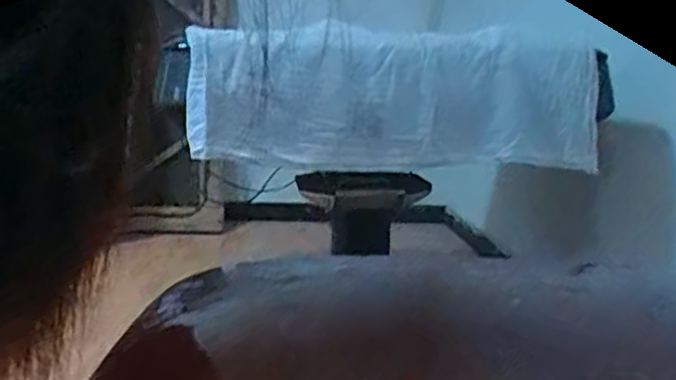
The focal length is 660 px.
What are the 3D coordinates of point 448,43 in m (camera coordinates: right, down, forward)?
(0.200, -0.264, 1.186)

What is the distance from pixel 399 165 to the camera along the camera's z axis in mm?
1271

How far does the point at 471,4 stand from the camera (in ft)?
3.720

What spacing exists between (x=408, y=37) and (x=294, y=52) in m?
0.205

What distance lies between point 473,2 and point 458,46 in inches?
3.40

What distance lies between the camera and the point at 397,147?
125.7 centimetres

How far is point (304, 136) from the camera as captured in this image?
123.3cm

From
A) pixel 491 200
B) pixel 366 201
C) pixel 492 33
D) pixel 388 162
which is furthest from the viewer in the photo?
pixel 491 200

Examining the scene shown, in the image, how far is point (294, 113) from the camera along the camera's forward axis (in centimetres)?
122.3

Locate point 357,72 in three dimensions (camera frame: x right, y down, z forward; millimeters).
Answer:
(36, -218, 1218)

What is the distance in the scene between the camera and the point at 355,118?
1245 mm

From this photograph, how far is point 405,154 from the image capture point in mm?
1252

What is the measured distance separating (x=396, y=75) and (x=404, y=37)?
0.083 meters

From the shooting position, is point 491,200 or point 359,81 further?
point 491,200

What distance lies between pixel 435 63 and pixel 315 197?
579mm

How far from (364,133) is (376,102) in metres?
0.063

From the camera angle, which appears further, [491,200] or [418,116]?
[491,200]

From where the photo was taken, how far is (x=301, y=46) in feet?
3.882

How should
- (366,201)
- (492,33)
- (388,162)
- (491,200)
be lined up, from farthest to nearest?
(491,200), (366,201), (388,162), (492,33)

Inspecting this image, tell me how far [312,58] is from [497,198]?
0.958m

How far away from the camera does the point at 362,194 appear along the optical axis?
5.156 ft

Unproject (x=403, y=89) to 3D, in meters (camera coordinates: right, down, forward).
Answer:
(0.122, -0.190, 1.237)
